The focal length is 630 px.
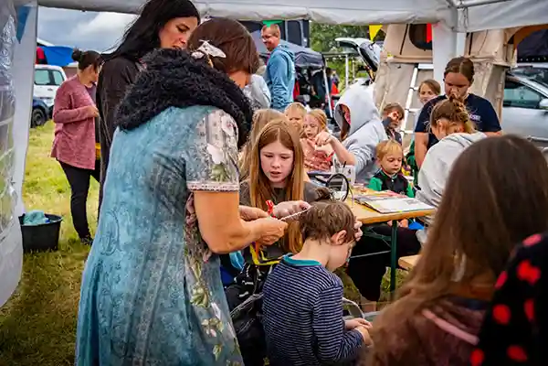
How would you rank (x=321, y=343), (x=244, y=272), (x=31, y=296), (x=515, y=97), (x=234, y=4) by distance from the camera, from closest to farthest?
(x=321, y=343)
(x=244, y=272)
(x=31, y=296)
(x=234, y=4)
(x=515, y=97)

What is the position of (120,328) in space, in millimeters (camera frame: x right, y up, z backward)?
(-380, -357, -1562)

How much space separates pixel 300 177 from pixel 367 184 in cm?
174

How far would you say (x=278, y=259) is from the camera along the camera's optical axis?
276 cm

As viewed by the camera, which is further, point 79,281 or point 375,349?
point 79,281

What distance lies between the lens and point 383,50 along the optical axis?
9.96m

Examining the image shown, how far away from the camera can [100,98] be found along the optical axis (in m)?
2.73

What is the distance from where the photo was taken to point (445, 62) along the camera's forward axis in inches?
287

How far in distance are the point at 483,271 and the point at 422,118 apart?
3.80m

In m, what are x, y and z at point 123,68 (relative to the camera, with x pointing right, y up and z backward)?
(-0.59, 0.45, -2.49)

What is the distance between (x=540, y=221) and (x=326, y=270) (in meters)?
1.32

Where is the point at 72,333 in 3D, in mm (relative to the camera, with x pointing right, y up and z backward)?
(-1204, -898, -3781)

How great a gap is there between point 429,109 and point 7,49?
295cm

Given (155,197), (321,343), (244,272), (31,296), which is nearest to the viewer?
(155,197)

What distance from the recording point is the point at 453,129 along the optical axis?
3.75 metres

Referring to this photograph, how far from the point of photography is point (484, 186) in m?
1.09

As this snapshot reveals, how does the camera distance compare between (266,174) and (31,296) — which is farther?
(31,296)

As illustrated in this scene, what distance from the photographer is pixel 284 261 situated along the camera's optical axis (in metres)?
2.38

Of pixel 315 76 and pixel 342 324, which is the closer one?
pixel 342 324

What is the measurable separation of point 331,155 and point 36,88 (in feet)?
49.9

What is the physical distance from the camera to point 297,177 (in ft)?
9.78

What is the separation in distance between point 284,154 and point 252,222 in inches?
52.3

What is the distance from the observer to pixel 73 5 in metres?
5.38
